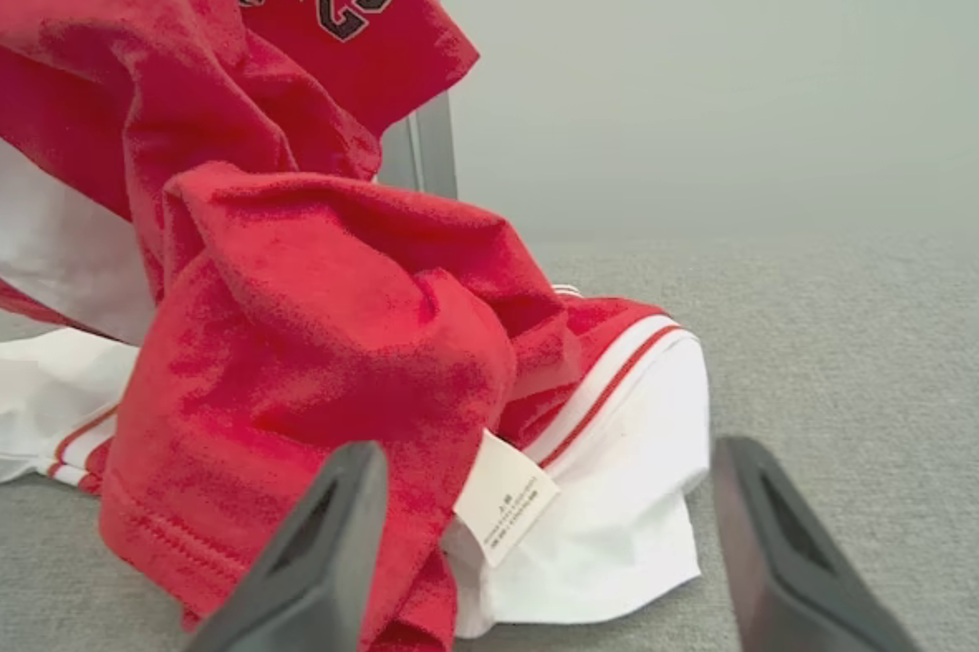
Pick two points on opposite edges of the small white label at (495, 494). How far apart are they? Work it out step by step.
Actual span ≈ 2.6 cm
Endpoints: (467, 528), (526, 457)
Apparent span = sqrt((526 - 467)^2 + (528 - 457)^2) = 92 px
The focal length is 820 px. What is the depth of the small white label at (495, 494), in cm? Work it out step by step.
Depth = focal length * actual span / apparent span = 820 * 2.6 / 92 = 23.2 cm
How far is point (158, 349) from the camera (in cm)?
22.0
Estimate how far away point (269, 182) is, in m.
0.204
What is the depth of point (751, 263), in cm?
45.6
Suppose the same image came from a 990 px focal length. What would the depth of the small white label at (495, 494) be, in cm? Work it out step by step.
Depth = focal length * actual span / apparent span = 990 * 2.6 / 92 = 28.0 cm
